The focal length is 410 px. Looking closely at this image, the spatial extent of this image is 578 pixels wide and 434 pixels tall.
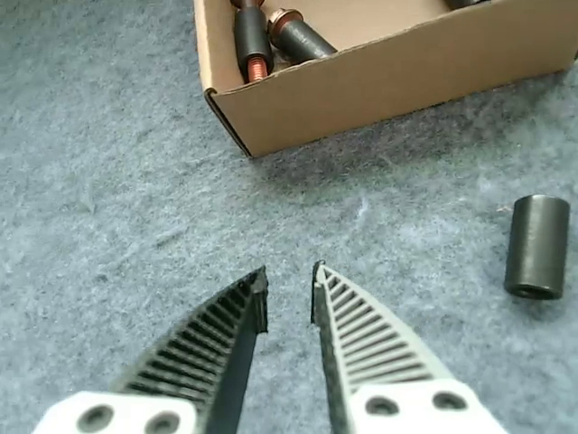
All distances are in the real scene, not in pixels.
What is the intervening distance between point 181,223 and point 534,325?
0.154 m

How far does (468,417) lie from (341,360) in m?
0.027

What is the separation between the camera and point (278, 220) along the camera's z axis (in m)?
0.186

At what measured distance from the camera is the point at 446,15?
5.58 inches

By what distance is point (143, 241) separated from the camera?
0.203 meters

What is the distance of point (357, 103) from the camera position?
0.577ft

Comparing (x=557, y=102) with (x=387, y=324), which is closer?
(x=387, y=324)

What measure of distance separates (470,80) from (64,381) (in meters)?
0.225

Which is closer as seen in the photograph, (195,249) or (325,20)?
(195,249)

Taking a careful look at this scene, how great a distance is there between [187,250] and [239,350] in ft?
0.330

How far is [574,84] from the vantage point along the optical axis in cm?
17.2

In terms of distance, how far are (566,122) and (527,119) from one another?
14mm

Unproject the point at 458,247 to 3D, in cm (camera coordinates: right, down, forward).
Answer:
(6.7, 1.2, 16.0)

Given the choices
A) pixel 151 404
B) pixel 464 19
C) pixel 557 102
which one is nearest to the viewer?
pixel 151 404

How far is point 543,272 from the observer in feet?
0.446

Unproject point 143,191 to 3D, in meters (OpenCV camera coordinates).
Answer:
(-0.077, -0.014, 0.215)

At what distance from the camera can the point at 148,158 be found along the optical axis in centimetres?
22.2

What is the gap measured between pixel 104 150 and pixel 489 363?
0.710 ft

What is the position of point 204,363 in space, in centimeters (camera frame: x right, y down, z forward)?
(-1.8, 3.2, 8.9)

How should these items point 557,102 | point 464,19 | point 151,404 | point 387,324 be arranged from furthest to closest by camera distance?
point 557,102, point 464,19, point 387,324, point 151,404

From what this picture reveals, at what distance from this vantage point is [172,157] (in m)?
0.218

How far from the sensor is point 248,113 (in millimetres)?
171

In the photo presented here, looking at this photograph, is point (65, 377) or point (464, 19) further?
point (65, 377)
